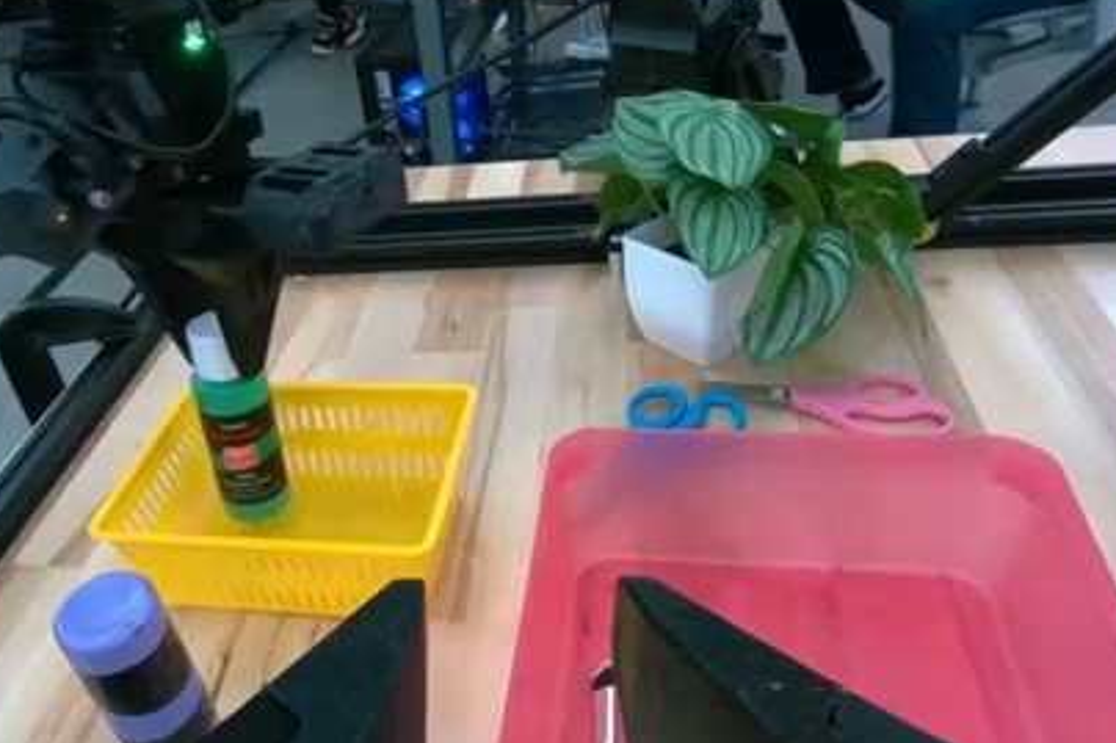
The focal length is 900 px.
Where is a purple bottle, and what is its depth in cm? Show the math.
Position in the image: (122, 647)
Endpoints: (91, 692), (177, 638)
Apparent size = sqrt((177 - 91)**2 + (692 - 638)**2) = 102 px
Physical size ~ 3.1 cm
Distance = focal length * physical size / apparent size = 900 * 3.1 / 102 = 27.4 cm
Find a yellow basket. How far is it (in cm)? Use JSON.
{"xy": [374, 435], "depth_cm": 46.1}
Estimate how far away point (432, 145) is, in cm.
203.7
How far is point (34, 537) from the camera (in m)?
0.474
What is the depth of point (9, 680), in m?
0.397
